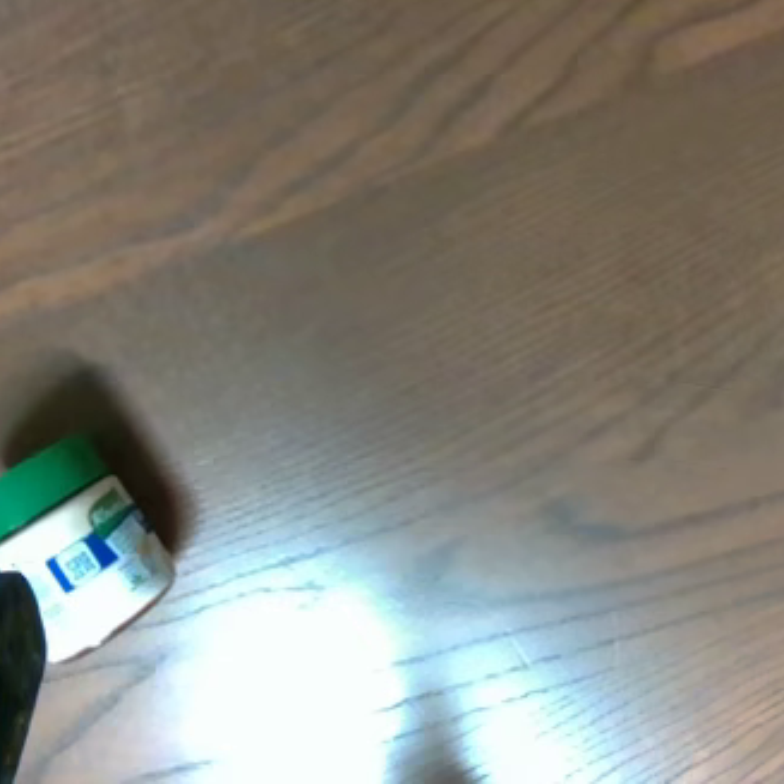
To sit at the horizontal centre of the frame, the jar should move right.
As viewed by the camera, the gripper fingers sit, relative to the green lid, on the right.
